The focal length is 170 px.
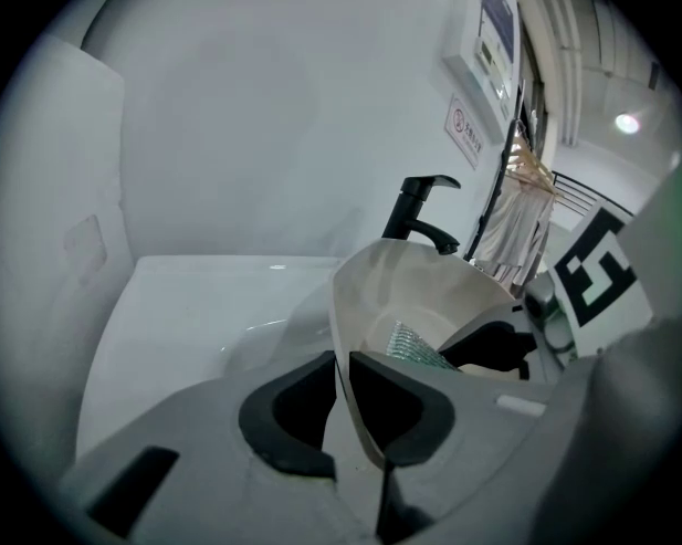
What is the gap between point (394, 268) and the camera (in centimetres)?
23.4

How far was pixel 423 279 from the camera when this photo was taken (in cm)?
24.9

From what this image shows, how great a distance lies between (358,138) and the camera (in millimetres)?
243

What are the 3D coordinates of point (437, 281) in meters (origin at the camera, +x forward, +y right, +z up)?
(0.250, 0.156, -0.015)

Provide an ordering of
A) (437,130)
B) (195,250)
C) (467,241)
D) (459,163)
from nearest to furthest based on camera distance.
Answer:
(195,250), (437,130), (459,163), (467,241)

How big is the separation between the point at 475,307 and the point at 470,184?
469 mm

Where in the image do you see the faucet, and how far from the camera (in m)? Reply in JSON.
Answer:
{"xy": [404, 210], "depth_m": 0.221}

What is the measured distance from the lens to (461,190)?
432 mm

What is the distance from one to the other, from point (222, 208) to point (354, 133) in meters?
0.244

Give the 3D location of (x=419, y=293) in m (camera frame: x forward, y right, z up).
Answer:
(0.250, 0.124, -0.034)

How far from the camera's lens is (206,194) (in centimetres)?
18.2

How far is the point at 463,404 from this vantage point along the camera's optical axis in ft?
0.137

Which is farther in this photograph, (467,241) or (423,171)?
(467,241)

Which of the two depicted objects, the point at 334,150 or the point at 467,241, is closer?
the point at 334,150

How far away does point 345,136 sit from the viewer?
23.3 centimetres

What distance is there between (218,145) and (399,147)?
1.052 ft

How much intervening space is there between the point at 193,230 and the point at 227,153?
120 mm

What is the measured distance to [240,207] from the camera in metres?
0.217
